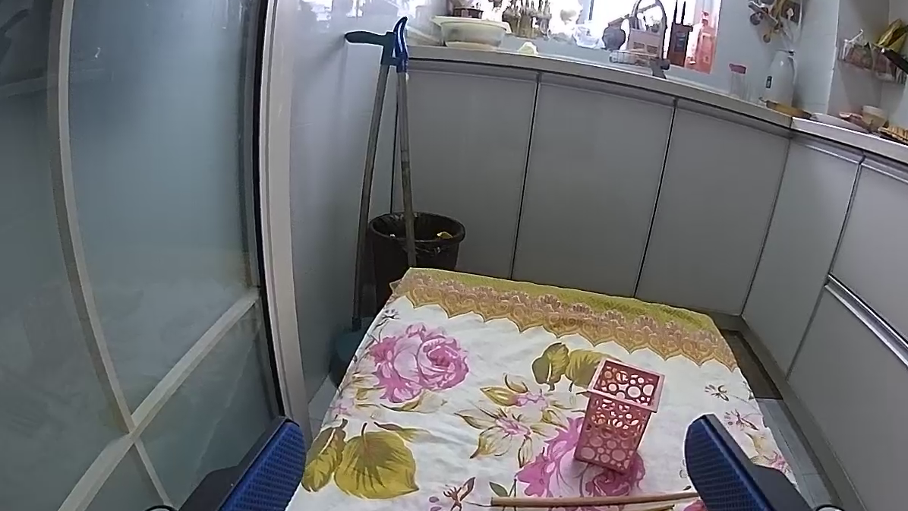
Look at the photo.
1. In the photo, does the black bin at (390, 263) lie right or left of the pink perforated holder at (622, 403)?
left
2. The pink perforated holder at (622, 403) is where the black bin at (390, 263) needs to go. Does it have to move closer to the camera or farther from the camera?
closer
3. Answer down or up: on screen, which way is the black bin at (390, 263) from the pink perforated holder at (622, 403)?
up
